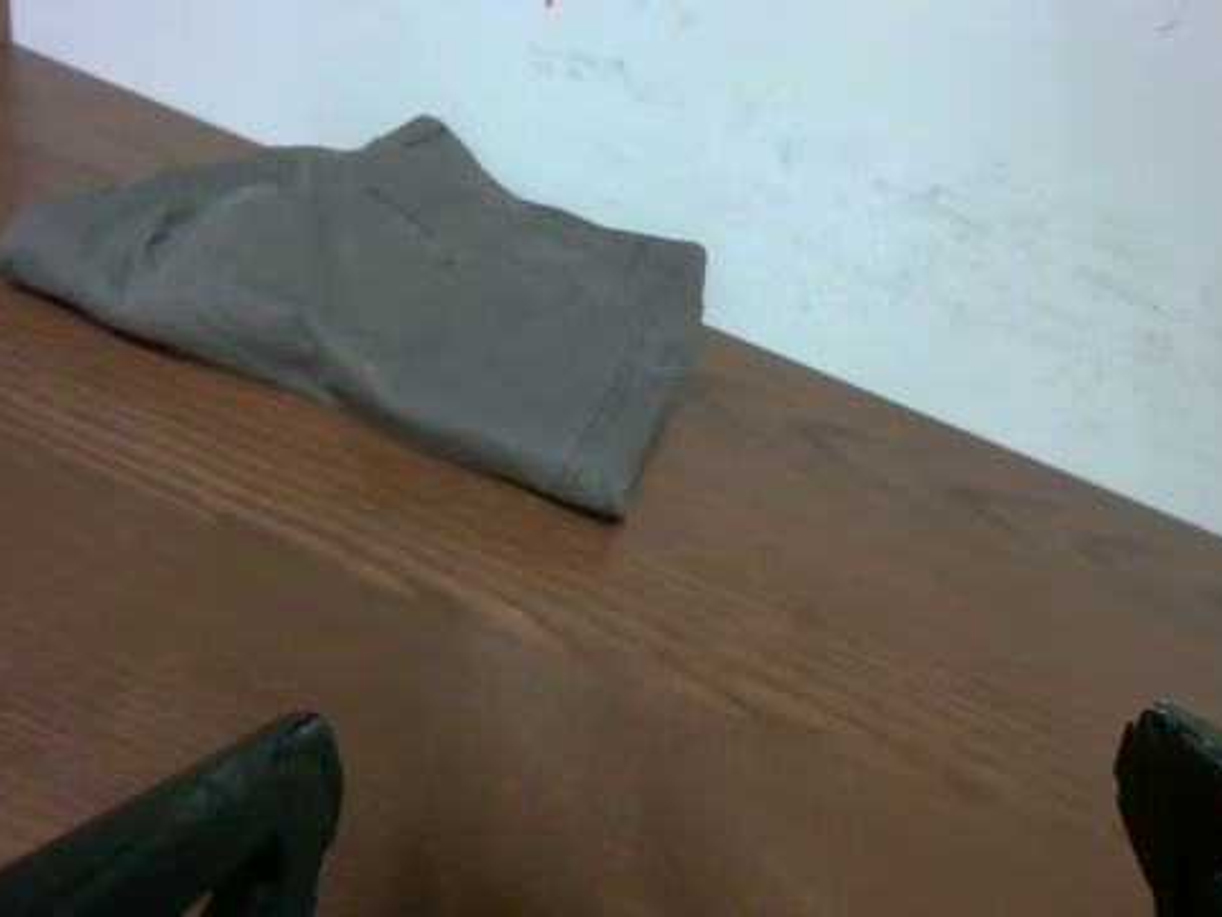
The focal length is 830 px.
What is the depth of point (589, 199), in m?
0.566
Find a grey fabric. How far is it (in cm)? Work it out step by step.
Position in the image: (355, 276)
Edges: (149, 176), (677, 379)
Span in pixels = sqrt((677 - 149)^2 + (379 - 176)^2) = 566 px
Real span ≈ 28.2 cm
Depth = focal length * real span / span in pixels = 830 * 28.2 / 566 = 41.4 cm
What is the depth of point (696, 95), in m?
0.526
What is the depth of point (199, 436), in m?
0.333
